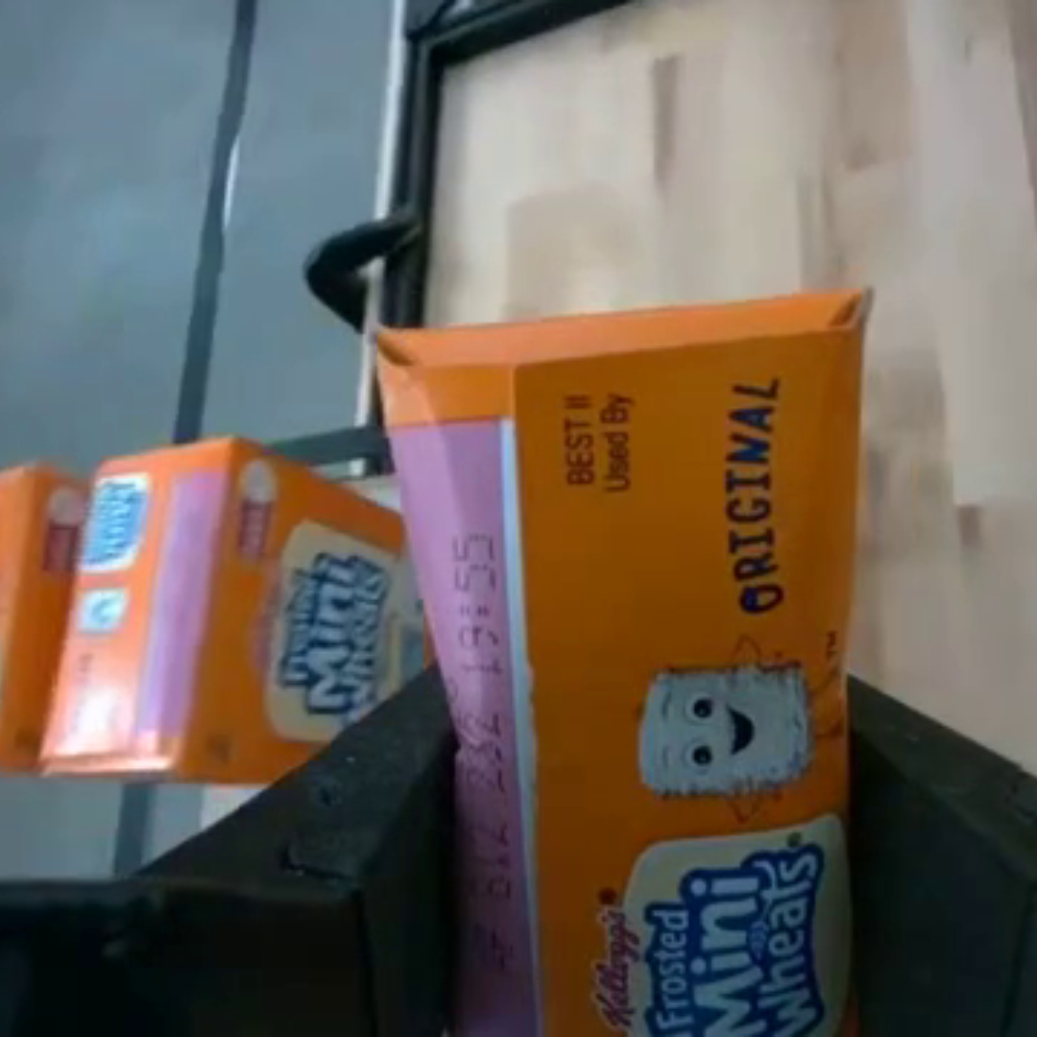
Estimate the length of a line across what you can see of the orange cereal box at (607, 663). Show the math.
Actual size ≈ 3.2 cm
Edge pixels: (439, 663), (842, 663)
Apparent size = 842 - 439 = 403 px
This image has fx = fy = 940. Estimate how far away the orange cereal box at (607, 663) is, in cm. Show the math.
Distance from the camera = focal length · actual size / apparent size = 940 · 3.2 / 403 = 7.5 cm
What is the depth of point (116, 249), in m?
2.107
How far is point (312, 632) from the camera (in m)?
0.217
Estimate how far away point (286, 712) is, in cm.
20.6
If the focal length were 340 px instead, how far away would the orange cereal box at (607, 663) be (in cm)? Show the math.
Distance from the camera = focal length · actual size / apparent size = 340 · 3.2 / 403 = 2.7 cm
